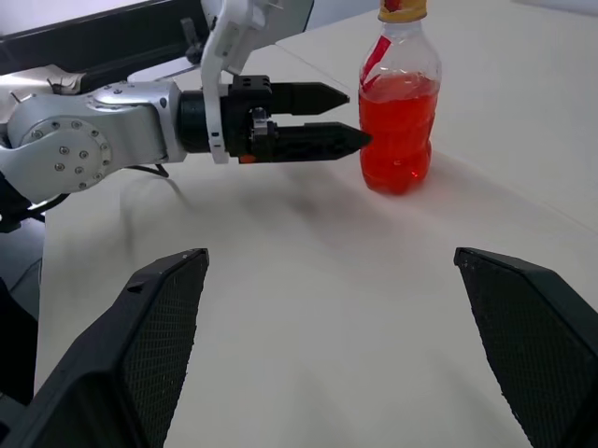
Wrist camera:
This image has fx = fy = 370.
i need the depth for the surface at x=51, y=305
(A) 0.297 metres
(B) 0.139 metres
(A) 0.297 metres
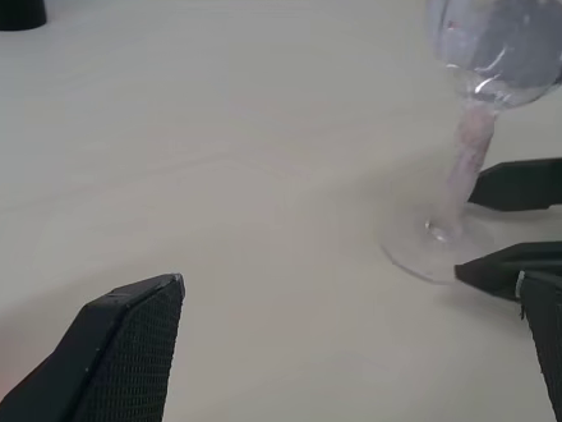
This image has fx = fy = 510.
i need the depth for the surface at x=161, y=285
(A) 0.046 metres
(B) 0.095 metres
(B) 0.095 metres
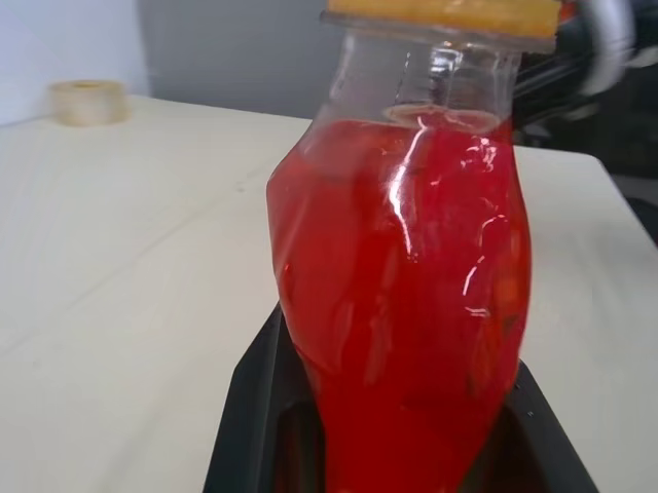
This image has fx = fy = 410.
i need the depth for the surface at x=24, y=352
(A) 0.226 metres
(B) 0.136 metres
(A) 0.226 metres
